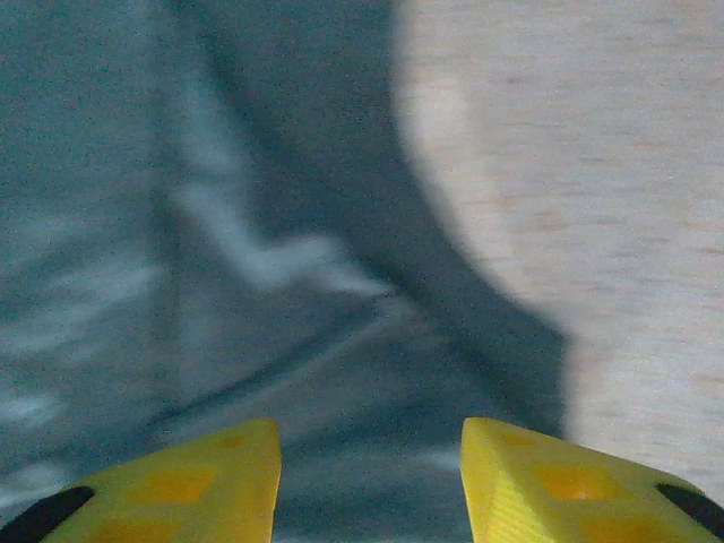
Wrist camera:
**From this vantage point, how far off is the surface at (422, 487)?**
Relative to the camera, the surface at (422, 487) sits at a depth of 6.8 inches.

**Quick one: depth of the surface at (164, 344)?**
The surface at (164, 344) appears at a camera distance of 6.7 inches.

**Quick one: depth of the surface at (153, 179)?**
Measured from the camera, the surface at (153, 179) is 6.4 inches away.

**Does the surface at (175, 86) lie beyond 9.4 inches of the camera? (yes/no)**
no

